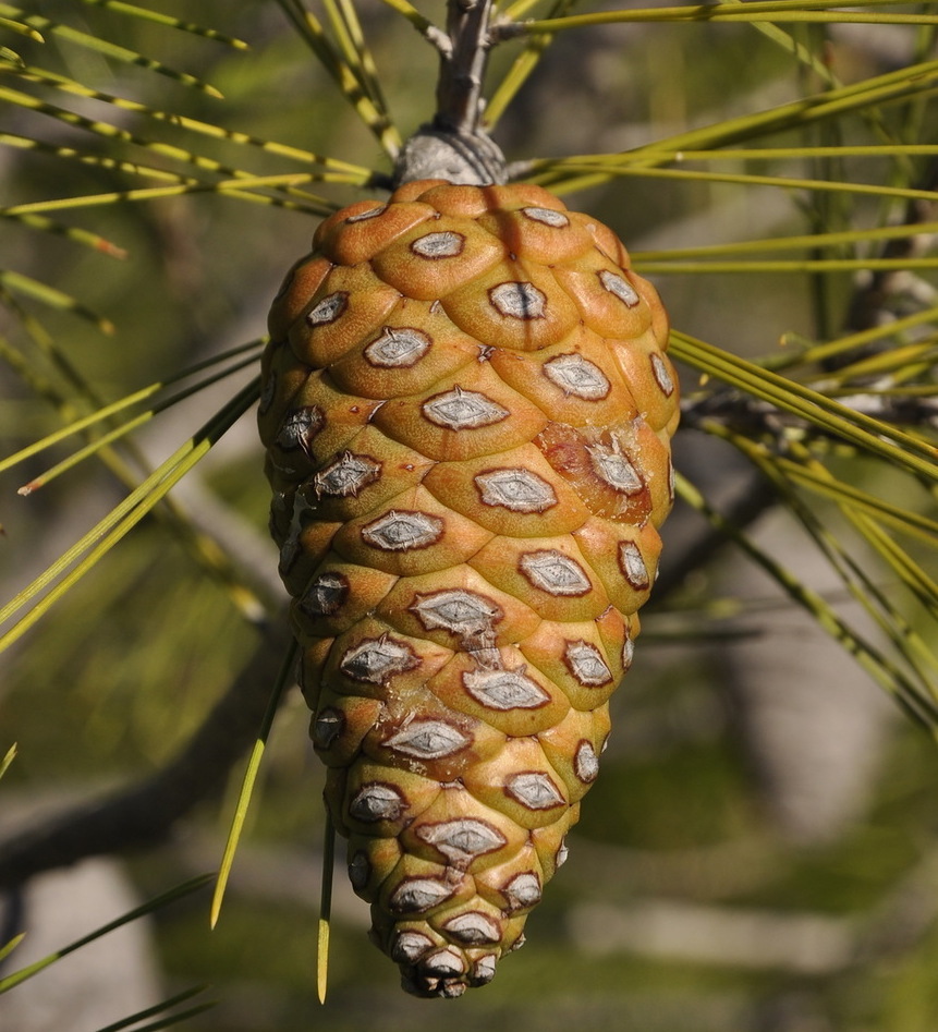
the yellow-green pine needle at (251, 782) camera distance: 206 mm
